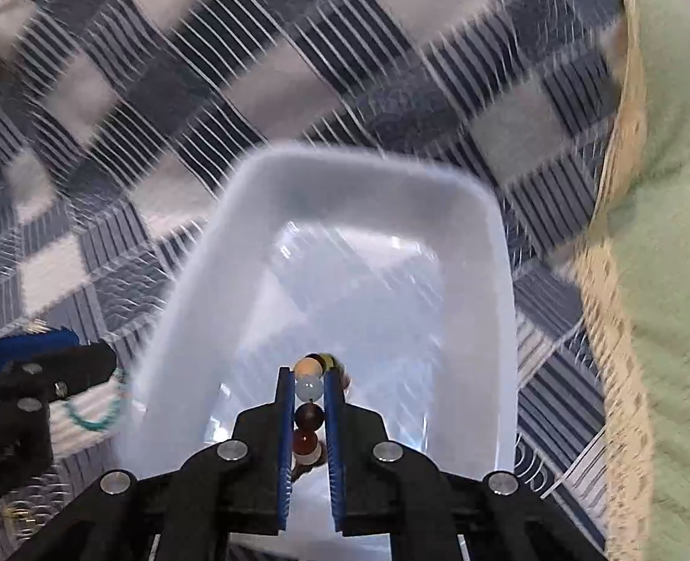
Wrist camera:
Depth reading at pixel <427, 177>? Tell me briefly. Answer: The range from the camera to pixel <427, 177> is 12.3 inches.
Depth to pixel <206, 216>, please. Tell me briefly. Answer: Along the camera's viewing axis, pixel <206, 216> is 13.7 inches out.
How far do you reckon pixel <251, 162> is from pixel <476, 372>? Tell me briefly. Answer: Pixel <251, 162> and pixel <476, 372> are 9.3 inches apart.
